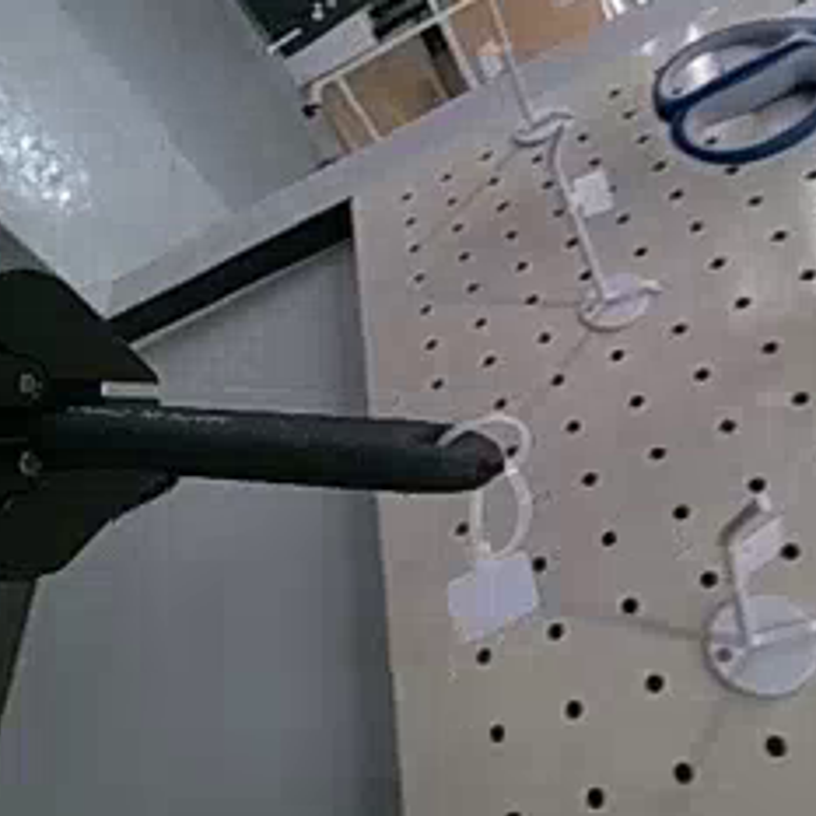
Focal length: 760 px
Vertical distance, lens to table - 25.6 cm
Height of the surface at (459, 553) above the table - 0.0 cm
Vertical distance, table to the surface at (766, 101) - 8.0 cm
